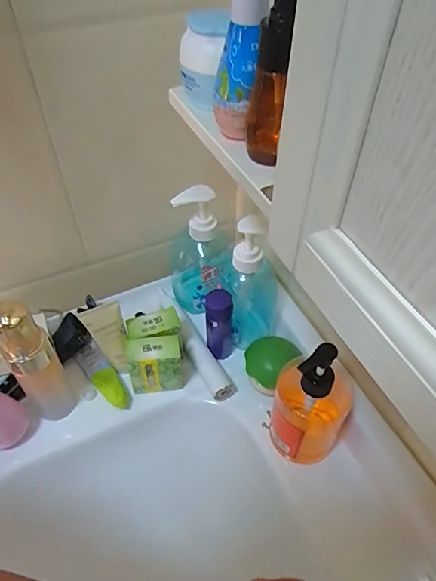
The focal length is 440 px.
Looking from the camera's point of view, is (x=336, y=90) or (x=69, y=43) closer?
(x=336, y=90)

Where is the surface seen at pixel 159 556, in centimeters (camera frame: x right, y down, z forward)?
(-6.3, 28.7, 47.6)

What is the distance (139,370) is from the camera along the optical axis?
0.497 meters

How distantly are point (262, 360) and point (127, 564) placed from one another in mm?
263

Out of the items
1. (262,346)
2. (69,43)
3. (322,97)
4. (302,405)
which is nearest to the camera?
(322,97)

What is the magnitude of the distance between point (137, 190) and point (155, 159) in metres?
0.062

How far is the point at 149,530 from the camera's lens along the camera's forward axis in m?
0.485

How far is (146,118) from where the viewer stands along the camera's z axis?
523 millimetres

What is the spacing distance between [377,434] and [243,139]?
0.337m

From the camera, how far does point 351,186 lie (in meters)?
0.200

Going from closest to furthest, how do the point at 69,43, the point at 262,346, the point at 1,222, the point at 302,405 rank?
the point at 69,43 → the point at 302,405 → the point at 262,346 → the point at 1,222

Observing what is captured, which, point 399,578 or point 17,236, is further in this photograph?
point 17,236

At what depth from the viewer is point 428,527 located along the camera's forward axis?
0.426m

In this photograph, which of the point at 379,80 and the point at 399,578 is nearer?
the point at 379,80

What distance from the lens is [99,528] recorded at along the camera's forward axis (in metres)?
0.480

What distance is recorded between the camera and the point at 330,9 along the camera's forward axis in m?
0.164

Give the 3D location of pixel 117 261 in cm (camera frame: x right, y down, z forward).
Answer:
(-14.5, -4.2, 63.4)

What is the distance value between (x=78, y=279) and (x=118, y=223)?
0.356 feet

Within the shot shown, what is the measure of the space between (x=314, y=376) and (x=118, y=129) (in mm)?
365

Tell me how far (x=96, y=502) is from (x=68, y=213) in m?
0.382

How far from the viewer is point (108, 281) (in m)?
0.672

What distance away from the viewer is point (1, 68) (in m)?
0.477

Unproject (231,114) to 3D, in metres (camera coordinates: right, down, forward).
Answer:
(0.010, -0.137, 0.342)
